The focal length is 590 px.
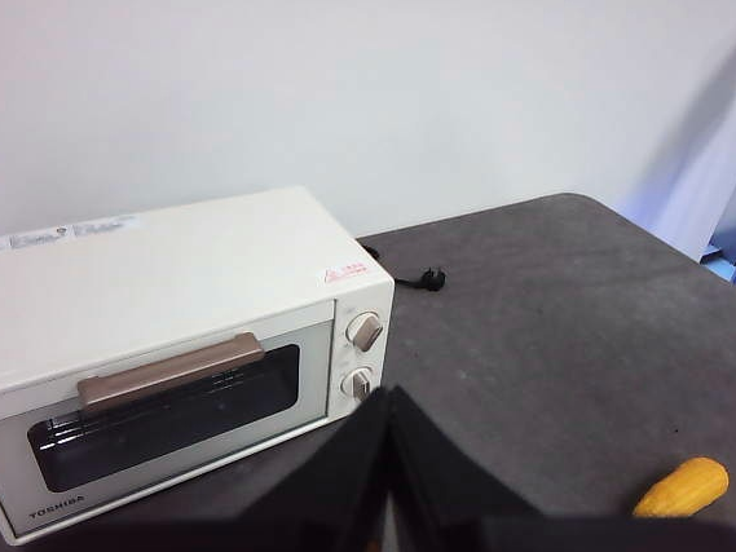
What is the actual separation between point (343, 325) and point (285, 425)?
13.4cm

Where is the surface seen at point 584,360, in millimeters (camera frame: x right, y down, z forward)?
(292, 114, 785)

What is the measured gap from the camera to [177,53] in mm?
700

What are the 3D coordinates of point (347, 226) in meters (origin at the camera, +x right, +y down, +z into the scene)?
(-0.034, -0.082, 0.976)

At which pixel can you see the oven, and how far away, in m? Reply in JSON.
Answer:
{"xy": [159, 352], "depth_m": 0.461}

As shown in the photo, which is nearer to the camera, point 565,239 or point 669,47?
point 565,239

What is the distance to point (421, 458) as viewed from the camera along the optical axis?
0.10m

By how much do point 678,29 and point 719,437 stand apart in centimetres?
79.0

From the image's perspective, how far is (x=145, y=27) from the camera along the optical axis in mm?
668

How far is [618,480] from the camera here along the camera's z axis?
63.2 cm

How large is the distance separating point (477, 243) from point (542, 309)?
0.621 feet

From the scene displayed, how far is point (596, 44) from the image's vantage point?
102.0 centimetres

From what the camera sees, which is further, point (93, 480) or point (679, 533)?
point (93, 480)

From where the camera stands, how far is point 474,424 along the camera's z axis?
0.68 metres

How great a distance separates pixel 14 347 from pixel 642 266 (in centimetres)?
91.2

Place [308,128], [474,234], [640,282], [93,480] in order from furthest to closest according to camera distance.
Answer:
[474,234]
[640,282]
[308,128]
[93,480]

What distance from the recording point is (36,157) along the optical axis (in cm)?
69.0

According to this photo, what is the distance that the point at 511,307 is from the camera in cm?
87.1
